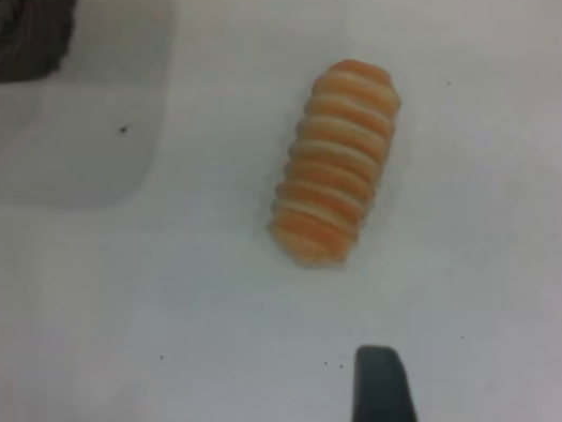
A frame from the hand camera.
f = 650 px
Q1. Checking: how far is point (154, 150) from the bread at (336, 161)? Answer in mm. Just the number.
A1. 142

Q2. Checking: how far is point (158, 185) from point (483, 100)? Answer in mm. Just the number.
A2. 241

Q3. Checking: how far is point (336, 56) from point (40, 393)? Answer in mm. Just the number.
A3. 318

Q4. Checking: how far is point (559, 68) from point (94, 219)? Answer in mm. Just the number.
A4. 351

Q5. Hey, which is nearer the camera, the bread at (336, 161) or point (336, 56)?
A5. bread at (336, 161)

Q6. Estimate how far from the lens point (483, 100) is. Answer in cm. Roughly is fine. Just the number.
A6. 48

